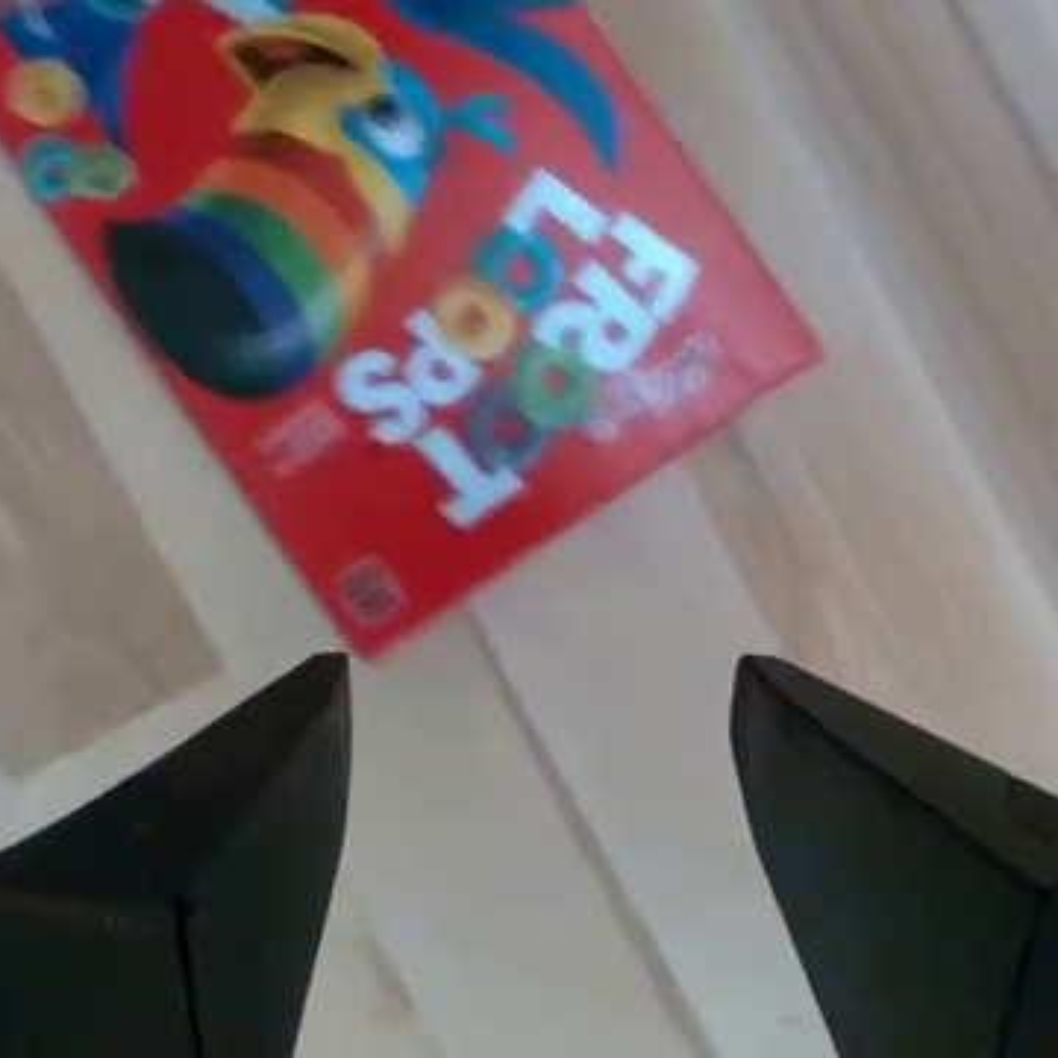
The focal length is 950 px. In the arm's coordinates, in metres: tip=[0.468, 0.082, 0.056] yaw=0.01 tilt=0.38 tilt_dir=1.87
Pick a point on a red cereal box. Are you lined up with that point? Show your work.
Red cereal box: at (404, 236)
Where the gripper would land: (549, 644)
Offset right in the picture ≈ -0.019 m
Offset up in the picture ≈ 0.058 m
Picture right, in the arm's axes = (cos(yaw), sin(yaw)) = (cos(0.01), sin(0.01)) = (1.000, 0.010)
Picture up, in the arm's axes = (-sin(yaw), cos(yaw)) = (-0.010, 1.000)
Move = offset right · picture right + offset up · picture up = -0.019 · (1.000, 0.010) + 0.058 · (-0.010, 1.000) = (-0.020, 0.058) m
New position = tip + move = (0.468, 0.082) + (-0.020, 0.058) = (0.448, 0.140) m
Distance to move = √((-0.020)² + 0.058²) = 0.061 m
Lined up (within 0.02 m)? 0.061 ≥ 0.02, so no
